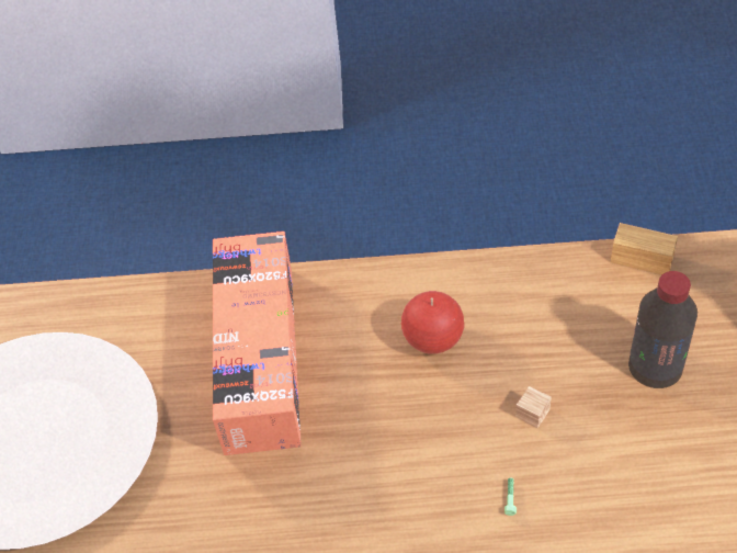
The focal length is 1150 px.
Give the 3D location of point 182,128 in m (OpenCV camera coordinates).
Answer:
(-0.370, -0.294, 2.299)

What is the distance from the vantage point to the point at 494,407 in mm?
1172

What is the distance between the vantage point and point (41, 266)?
2.143 m

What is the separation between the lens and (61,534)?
109.9 centimetres

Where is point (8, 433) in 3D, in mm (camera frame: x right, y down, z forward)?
(-369, 161, 1187)

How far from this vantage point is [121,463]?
114.8 centimetres

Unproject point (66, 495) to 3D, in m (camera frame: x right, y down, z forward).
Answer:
(-0.296, 0.215, 1.135)

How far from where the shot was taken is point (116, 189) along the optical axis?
7.398 ft

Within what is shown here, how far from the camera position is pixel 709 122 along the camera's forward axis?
226.7cm

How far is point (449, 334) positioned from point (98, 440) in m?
0.373

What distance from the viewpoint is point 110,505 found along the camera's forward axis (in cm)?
111.5

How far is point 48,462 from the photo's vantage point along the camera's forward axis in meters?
1.163

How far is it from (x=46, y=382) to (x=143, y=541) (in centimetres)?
22.3

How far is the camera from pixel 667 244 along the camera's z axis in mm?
1247
